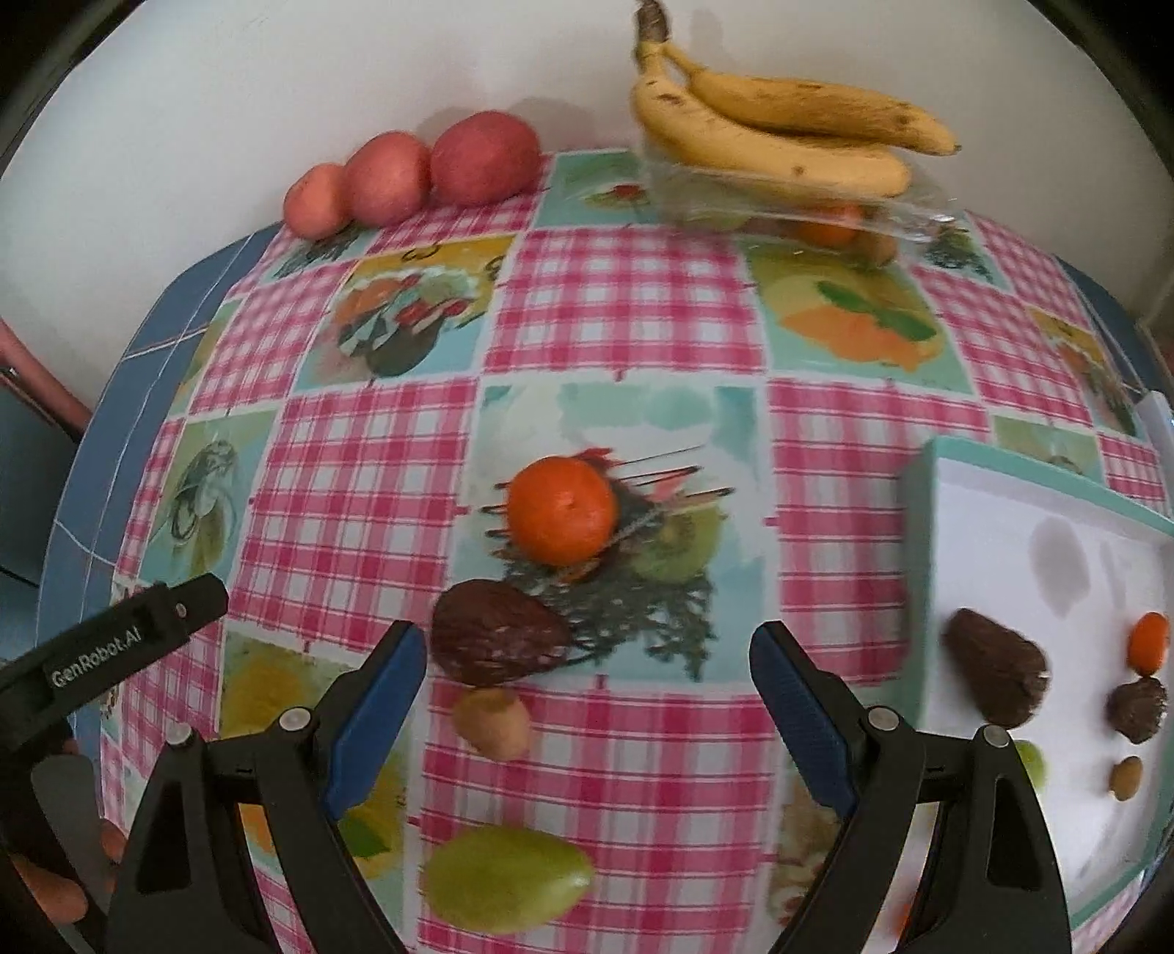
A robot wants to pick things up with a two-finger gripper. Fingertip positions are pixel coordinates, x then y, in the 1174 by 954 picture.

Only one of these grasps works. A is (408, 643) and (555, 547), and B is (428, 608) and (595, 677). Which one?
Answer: B

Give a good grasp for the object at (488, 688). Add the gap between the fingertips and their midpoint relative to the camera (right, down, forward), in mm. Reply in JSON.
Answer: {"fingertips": [[420, 630], [580, 705]], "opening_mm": 61, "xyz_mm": [-30, 54, 140]}

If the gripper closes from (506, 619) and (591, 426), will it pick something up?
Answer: No

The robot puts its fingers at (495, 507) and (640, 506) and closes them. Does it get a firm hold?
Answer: Yes

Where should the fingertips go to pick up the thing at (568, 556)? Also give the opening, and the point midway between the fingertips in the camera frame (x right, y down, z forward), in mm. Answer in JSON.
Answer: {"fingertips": [[489, 557], [638, 484]], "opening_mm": 58, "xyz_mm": [-7, 6, 155]}

